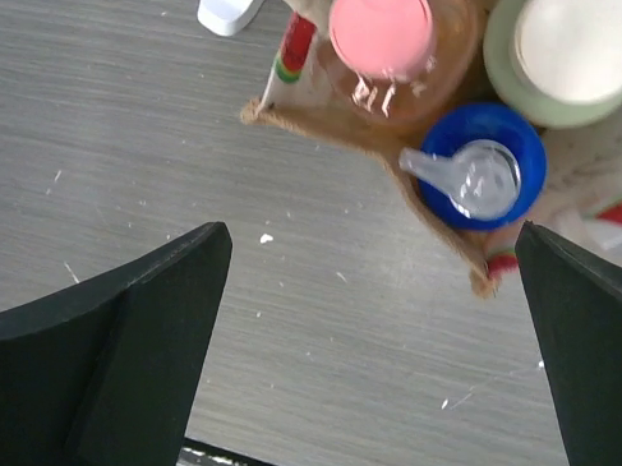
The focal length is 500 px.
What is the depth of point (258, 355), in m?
0.400
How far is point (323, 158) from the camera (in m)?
0.366
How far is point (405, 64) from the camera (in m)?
0.152
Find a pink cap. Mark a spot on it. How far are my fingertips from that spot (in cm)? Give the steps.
Where the fingertips would meet: at (371, 231), depth ≈ 14.9 cm
Pink cap: at (381, 24), depth ≈ 14.7 cm
Forward = object depth - fingertip depth = 14.7 - 14.9 = -0.2 cm
Right of the fingertips ≈ 0.3 cm
Down from the fingertips ≈ -6.1 cm
Distance = √(forward² + right² + down²) = √((-0.2)² + 0.3² + (-6.1)²) = 6.1 cm
